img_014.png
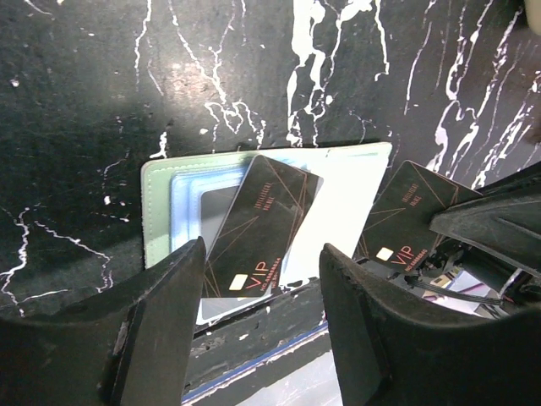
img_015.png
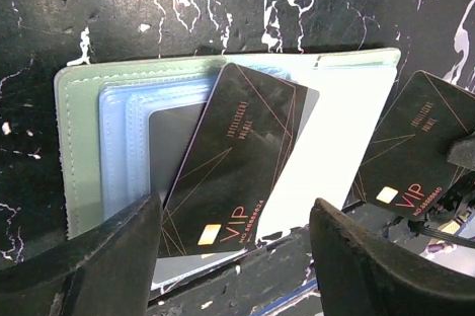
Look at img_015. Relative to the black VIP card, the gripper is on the left.
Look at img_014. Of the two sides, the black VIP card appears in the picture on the right.
